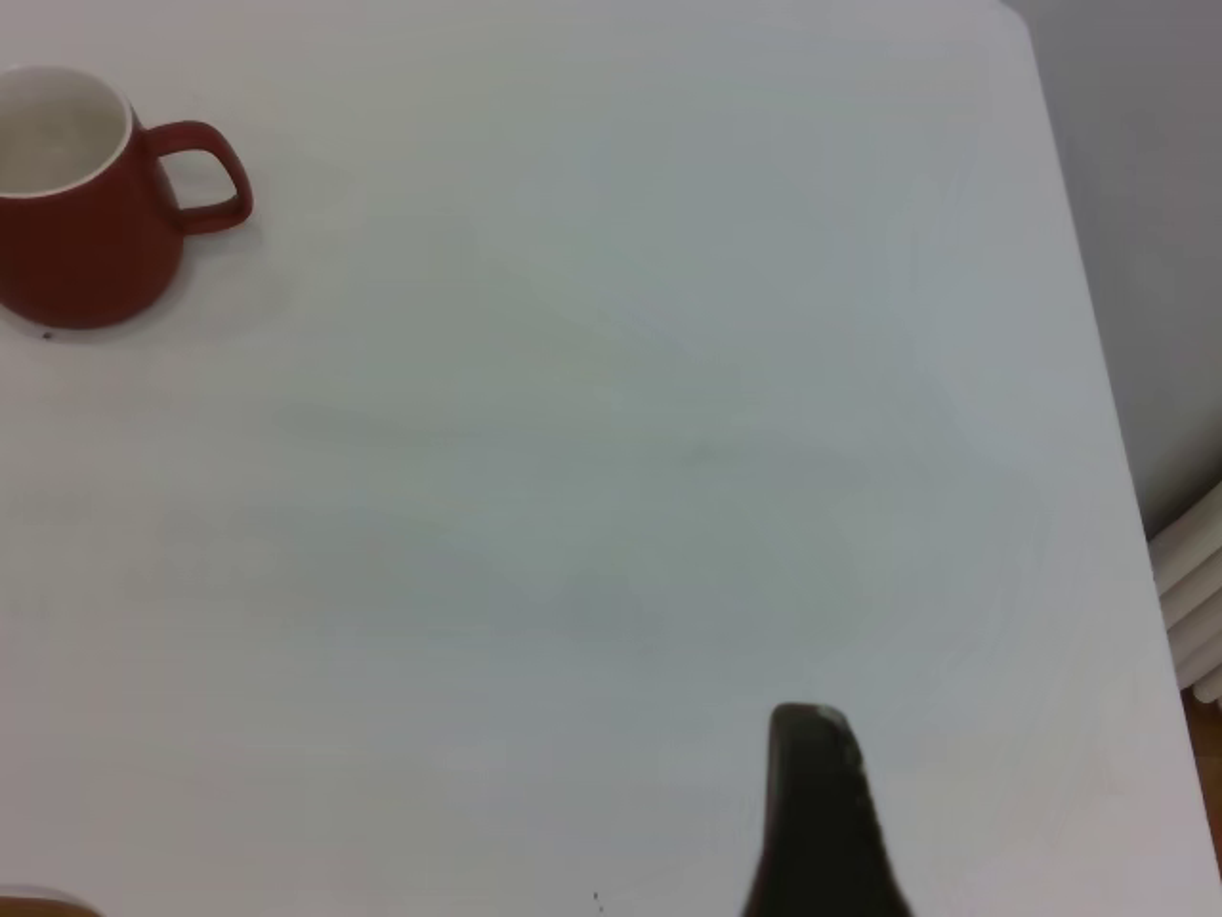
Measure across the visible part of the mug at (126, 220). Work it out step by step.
Real size ≈ 9.9 cm
Opposite edges: (126, 102), (126, 318)
Size in pixels = 318 − 102 = 216 px
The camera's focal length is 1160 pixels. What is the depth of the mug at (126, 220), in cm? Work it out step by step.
Distance from the camera = focal length × real size ÷ size in pixels = 1160 × 9.9 ÷ 216 = 53.2 cm
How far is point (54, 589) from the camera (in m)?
0.480
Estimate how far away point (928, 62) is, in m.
0.693
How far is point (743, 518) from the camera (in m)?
0.527
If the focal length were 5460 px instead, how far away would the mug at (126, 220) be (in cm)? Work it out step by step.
Distance from the camera = focal length × real size ÷ size in pixels = 5460 × 9.9 ÷ 216 = 250.2 cm
